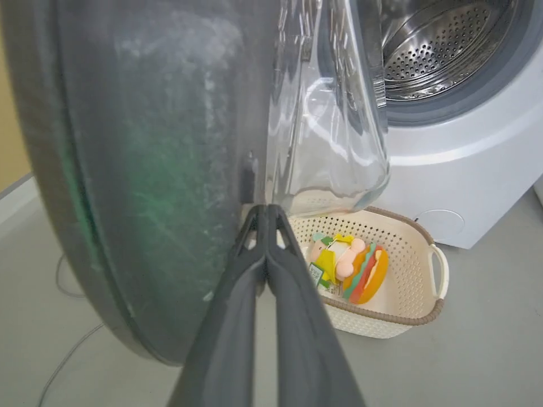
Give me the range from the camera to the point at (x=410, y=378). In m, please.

Looks like 0.506m.

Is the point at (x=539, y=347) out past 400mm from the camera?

yes

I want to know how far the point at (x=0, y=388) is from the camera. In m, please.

Looks like 0.457m.

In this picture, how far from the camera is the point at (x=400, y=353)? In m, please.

It's roughly 0.536m from the lens.

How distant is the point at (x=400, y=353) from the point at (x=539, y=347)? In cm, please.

It comes to 30.7cm.

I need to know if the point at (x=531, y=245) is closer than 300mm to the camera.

no

